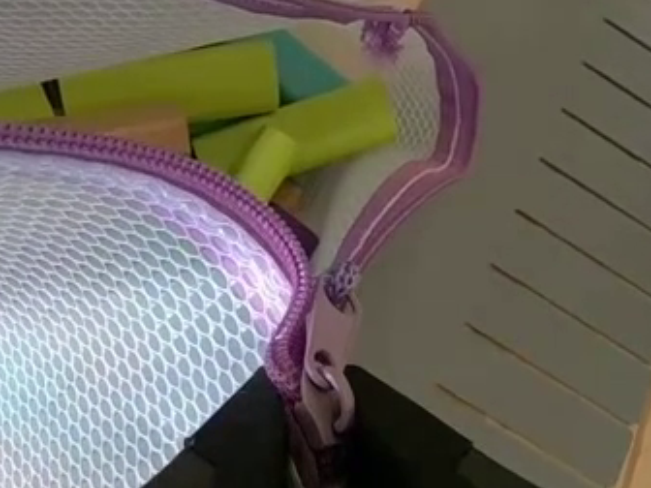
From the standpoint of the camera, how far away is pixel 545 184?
0.330m

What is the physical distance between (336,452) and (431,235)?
0.221 meters

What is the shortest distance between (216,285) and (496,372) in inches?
8.42

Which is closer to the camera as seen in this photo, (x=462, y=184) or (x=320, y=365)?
(x=320, y=365)

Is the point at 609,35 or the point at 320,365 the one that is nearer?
the point at 320,365

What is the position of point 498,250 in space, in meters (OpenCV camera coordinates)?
(0.081, 0.004, 0.312)

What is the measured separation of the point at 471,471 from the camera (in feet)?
0.225

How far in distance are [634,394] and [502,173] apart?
123 millimetres

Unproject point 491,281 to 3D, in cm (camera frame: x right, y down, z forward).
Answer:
(7.7, 1.8, 30.7)

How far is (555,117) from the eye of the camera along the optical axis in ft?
1.125

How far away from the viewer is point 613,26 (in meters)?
0.371

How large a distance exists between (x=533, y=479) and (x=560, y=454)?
0.72 inches

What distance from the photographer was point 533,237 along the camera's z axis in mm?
320

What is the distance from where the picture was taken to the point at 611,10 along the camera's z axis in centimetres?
37.3

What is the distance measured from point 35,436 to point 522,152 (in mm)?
272

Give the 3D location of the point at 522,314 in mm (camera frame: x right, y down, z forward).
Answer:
(91, 34, 308)

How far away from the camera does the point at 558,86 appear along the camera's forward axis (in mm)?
349

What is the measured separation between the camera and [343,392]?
0.299 ft

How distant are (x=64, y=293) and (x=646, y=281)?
301 mm

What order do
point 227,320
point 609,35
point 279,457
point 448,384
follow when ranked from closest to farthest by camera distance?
point 279,457 < point 227,320 < point 448,384 < point 609,35

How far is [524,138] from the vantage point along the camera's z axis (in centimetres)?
33.3

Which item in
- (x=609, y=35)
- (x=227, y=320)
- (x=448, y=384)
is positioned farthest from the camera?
(x=609, y=35)

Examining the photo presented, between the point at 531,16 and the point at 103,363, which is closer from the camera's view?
the point at 103,363
